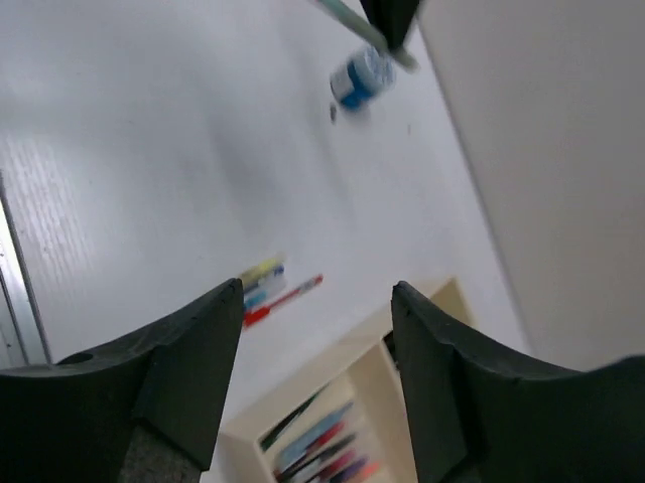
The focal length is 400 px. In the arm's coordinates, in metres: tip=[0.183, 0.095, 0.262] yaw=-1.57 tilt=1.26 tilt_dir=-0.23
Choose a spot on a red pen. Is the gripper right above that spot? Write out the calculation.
Red pen: pixel (252, 317)
Going straight down, the gripper lands at: (155, 331)
Gap right in the image ≈ 0.090 m
Gap up in the image ≈ 0.019 m
Image right, in the arm's axes = (cos(yaw), sin(yaw)) = (cos(-1.57), sin(-1.57)) = (0.001, -1.000)
Image up, in the arm's axes = (-sin(yaw), cos(yaw)) = (1.000, 0.001)
Move = gap right · image right + gap up · image up = 0.090 · (0.001, -1.000) + 0.019 · (1.000, 0.001) = (0.019, -0.090) m
New position = tip + move = (0.183, 0.095) + (0.019, -0.090) = (0.202, 0.005) m
Distance to move = √(0.019² + (-0.090)²) = 0.092 m
Lined up (within 0.02 m)? 0.092 ≥ 0.02, so no
